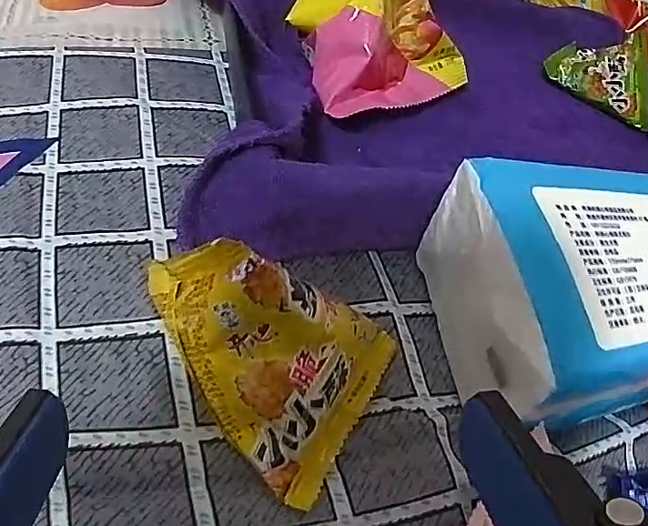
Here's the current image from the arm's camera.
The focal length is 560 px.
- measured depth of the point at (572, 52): 37 cm
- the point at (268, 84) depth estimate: 25 cm
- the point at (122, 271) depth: 19 cm
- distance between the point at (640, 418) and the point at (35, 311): 24 cm
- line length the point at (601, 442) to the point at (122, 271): 20 cm
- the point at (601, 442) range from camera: 20 cm
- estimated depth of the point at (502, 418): 10 cm
